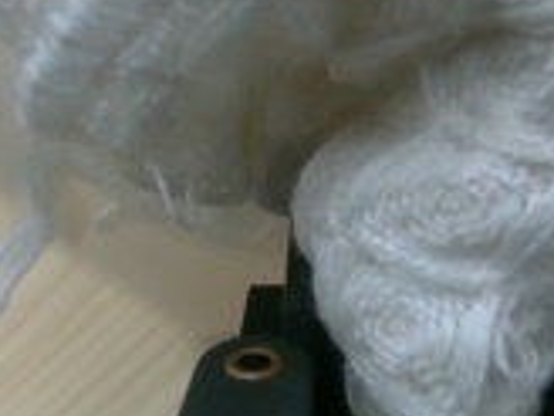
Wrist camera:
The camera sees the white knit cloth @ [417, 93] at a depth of seven centimetres.
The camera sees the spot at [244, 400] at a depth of seven centimetres.
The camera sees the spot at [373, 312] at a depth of seven centimetres.
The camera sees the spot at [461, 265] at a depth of seven centimetres.
